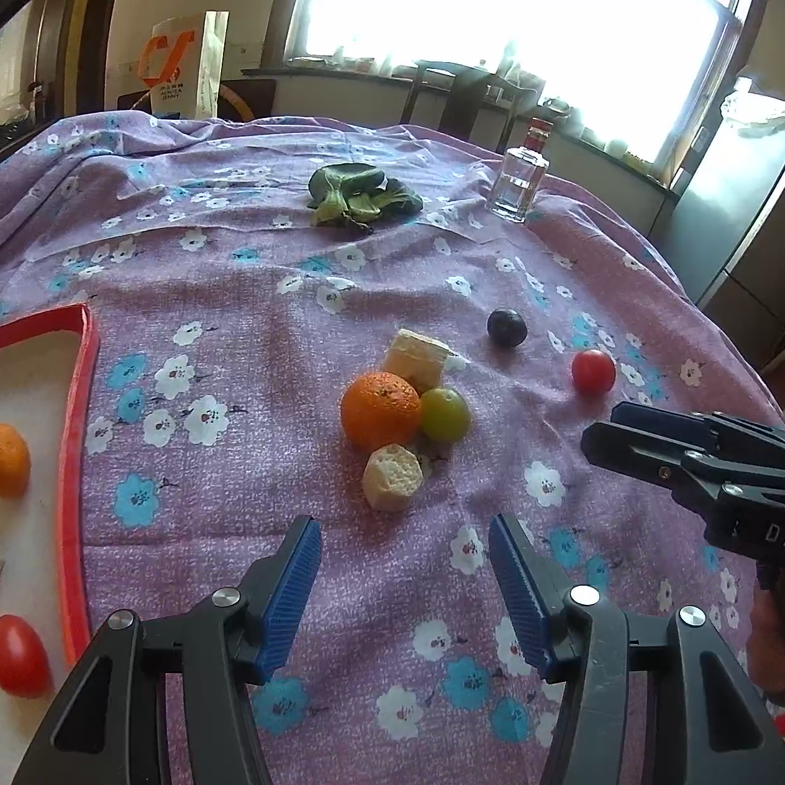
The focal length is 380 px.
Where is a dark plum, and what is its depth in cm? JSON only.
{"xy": [506, 327], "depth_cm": 23.8}
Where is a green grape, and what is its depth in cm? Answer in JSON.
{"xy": [444, 414], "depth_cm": 18.0}
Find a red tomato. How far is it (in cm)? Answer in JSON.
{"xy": [593, 371], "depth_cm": 23.1}
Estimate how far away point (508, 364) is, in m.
0.242
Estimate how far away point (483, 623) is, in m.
0.141
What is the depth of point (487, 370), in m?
0.231
